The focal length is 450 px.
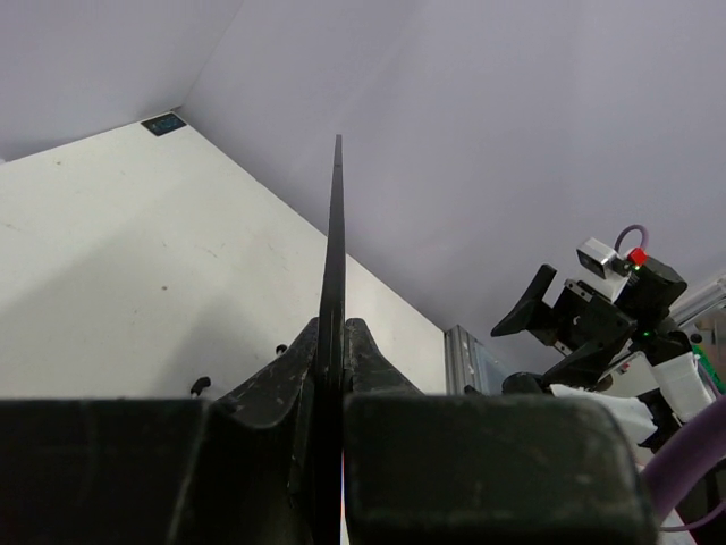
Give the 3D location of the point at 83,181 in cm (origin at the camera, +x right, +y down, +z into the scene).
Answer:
(-33.8, -11.9, 55.1)

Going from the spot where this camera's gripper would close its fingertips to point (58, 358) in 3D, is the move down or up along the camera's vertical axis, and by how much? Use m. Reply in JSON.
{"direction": "down", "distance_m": 0.056}

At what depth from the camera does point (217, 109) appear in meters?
0.852

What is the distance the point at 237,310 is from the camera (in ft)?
1.922

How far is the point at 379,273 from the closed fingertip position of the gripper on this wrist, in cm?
83.3

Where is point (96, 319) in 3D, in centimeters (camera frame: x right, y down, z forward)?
(-25.7, 4.3, 44.2)

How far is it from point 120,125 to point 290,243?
323mm

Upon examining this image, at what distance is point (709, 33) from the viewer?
0.694 meters

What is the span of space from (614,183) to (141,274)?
0.812 meters

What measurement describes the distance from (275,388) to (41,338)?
1.332 ft

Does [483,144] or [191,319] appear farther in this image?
[483,144]

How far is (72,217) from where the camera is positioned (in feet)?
1.652

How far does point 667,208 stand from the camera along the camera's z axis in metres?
0.833

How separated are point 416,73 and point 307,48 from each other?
19.7 centimetres

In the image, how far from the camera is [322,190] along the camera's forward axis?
0.905m

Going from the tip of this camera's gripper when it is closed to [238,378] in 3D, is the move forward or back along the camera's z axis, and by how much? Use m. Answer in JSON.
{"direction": "forward", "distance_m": 0.364}

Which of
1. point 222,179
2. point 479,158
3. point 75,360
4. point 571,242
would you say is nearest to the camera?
point 75,360

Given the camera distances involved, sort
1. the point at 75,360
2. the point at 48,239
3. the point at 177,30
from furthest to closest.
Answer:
1. the point at 177,30
2. the point at 48,239
3. the point at 75,360

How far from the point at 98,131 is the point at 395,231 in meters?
0.553

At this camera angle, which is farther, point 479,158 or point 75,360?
point 479,158

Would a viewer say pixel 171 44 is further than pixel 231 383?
Yes

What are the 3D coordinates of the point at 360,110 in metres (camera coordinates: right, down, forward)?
(0.011, -0.307, 0.823)

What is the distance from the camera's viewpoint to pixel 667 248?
2.862 ft

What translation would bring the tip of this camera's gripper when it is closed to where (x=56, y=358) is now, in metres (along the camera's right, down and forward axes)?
(-0.259, 0.055, 0.241)

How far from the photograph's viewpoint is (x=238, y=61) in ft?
2.643

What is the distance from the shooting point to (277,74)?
2.653 ft

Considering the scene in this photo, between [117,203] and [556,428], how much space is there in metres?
0.629
